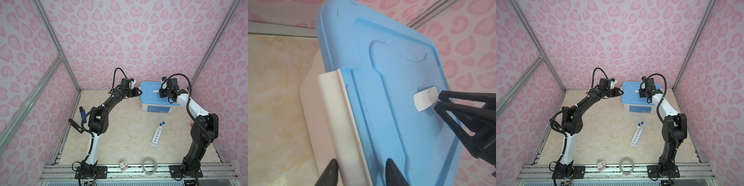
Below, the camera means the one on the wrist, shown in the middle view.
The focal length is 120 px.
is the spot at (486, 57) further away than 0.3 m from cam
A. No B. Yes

B

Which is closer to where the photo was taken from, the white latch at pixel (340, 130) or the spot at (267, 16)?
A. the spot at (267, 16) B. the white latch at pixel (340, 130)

B

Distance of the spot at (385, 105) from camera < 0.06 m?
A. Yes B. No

B

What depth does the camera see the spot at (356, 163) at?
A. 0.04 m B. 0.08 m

B

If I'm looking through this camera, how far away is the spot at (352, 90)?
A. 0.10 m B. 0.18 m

A

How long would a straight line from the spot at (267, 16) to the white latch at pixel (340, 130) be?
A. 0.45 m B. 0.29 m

B

